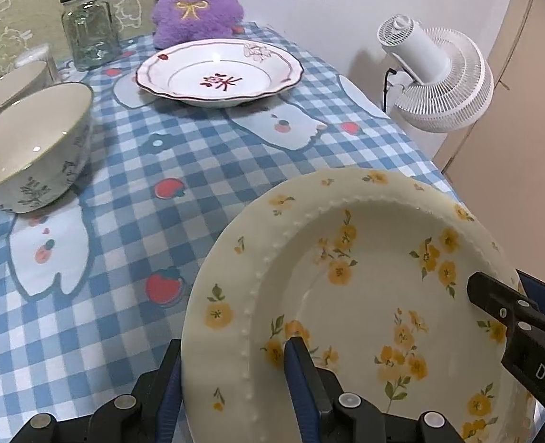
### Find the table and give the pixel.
(117, 166)

